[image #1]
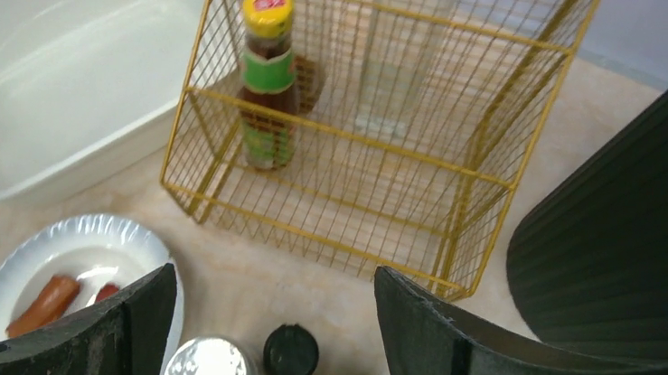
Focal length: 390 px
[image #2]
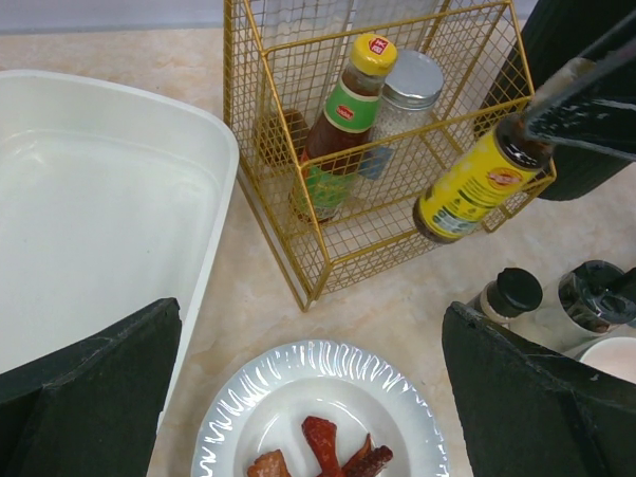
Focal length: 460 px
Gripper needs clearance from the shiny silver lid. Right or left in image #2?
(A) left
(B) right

A

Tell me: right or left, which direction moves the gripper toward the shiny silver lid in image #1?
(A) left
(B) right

A

